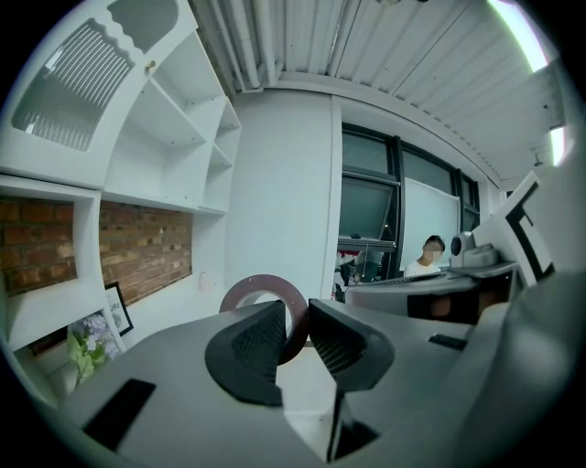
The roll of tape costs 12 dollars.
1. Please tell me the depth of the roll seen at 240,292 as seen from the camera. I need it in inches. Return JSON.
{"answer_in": 4}
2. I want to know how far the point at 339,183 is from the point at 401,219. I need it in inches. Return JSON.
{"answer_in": 39}
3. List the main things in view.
In view are a black two-fingered gripper, a brownish ring, white shelves, a brick-patterned wall, a plant with pale flowers, a picture frame, windows, ceiling lights and a person.
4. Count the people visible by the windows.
There is one person visible by the windows.
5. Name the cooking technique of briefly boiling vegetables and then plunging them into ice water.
Blanching
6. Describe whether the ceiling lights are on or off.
Switched on
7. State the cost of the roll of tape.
The roll of tape costs 12 dollars.
